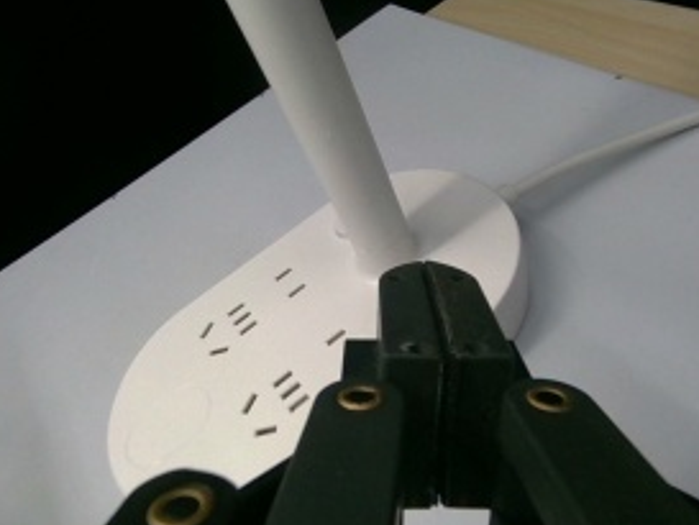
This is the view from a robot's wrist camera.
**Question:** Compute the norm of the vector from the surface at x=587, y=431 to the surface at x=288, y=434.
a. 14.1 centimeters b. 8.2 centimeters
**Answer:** a

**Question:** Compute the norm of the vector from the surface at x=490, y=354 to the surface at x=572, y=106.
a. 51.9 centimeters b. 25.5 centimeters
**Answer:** b

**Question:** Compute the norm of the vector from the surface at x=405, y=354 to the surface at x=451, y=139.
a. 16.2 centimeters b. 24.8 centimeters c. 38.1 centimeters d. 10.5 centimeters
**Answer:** b

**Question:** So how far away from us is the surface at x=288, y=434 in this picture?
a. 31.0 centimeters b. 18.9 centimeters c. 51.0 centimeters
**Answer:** b

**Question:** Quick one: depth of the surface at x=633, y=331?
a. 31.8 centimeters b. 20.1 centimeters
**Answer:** b

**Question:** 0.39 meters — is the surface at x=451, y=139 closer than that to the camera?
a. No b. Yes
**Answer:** b

